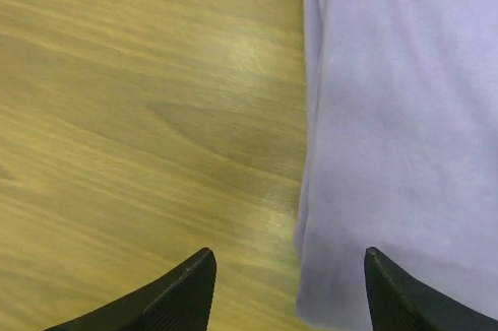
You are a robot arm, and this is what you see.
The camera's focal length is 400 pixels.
Centering the tool tip on the lavender cloth at (467,80) calls for a sideways translation of 78mm right.
Counting only the direction the gripper points, the lavender cloth at (467,80) is ahead of the jaw tips by 71mm.
